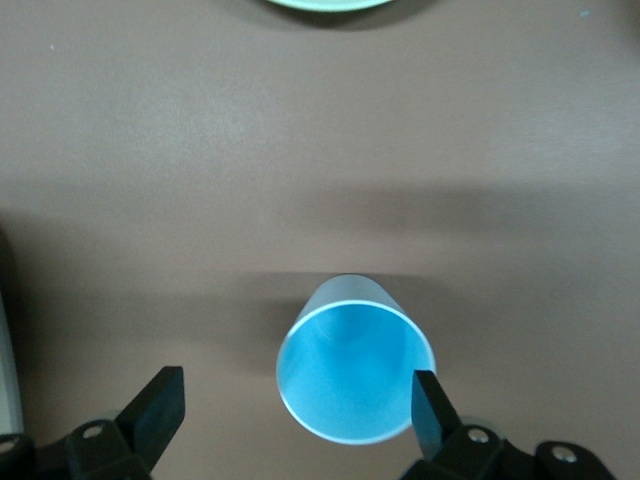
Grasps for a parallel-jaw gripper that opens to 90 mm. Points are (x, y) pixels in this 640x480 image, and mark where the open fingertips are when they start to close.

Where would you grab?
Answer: [[270, 354], [436, 341]]

